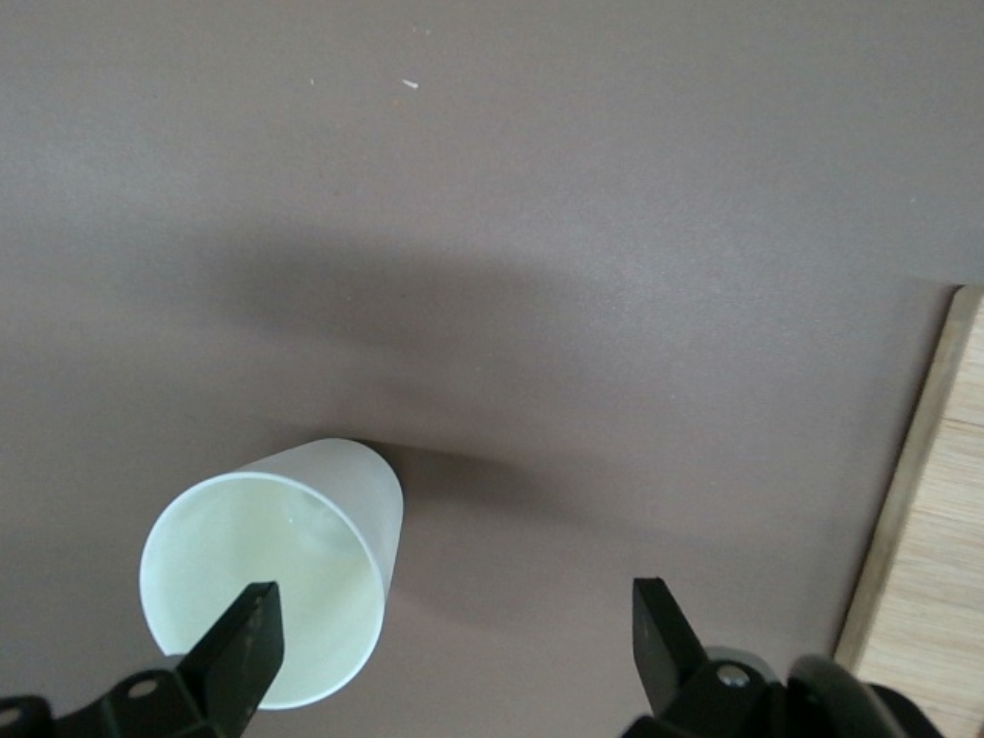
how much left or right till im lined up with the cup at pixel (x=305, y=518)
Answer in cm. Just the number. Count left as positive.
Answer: +7.0
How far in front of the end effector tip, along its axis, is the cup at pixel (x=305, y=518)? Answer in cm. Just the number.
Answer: 9.2
